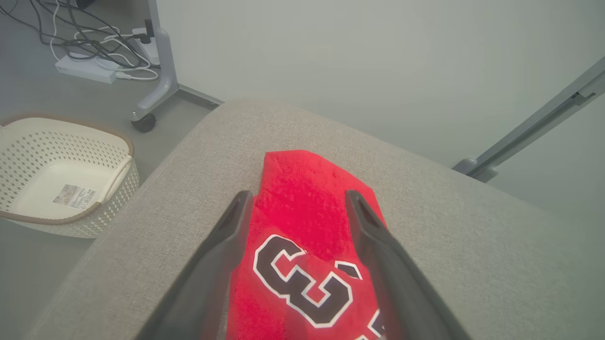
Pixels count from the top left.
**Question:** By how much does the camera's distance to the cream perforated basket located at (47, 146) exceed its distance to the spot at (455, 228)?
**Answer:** 252 mm

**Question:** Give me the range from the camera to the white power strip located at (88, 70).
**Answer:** 810 mm

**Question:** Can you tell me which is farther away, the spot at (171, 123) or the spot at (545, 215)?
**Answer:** The spot at (171, 123)

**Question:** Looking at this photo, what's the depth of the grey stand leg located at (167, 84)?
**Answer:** 727 mm

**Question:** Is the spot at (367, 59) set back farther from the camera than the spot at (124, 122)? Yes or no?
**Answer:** No

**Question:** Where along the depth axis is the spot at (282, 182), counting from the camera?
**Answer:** 224 mm

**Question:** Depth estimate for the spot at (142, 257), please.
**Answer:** 208 mm

